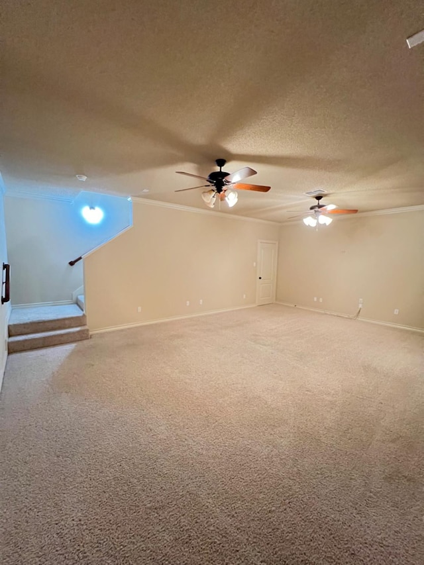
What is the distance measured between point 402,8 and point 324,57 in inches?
14.6

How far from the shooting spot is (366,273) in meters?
6.00

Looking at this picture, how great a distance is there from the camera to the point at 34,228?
519cm

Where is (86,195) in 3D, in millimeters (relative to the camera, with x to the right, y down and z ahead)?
(-2939, -2047, 5594)

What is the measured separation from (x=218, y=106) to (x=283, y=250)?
21.0 feet

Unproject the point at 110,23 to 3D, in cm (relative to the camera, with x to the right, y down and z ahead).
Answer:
(-51, -132, 121)

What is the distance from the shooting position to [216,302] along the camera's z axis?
6617 millimetres

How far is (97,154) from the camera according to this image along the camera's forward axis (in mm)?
2854

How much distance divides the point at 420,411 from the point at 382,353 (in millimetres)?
1642

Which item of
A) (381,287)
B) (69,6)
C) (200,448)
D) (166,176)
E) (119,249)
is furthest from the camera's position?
(381,287)

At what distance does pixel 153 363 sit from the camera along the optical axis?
3457 millimetres

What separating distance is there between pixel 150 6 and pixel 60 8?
43 centimetres

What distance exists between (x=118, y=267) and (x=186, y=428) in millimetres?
3600

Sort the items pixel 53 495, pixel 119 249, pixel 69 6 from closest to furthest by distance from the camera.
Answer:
pixel 69 6 < pixel 53 495 < pixel 119 249

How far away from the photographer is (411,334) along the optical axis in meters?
5.02

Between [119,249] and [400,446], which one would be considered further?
[119,249]

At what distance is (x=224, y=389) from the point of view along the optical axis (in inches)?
111

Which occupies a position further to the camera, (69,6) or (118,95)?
(118,95)

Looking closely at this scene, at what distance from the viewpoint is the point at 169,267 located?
18.5ft

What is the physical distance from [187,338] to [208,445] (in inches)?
101

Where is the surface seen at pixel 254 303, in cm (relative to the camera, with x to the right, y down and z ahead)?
(135, 65, 756)

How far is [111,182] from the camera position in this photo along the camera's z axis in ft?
12.9
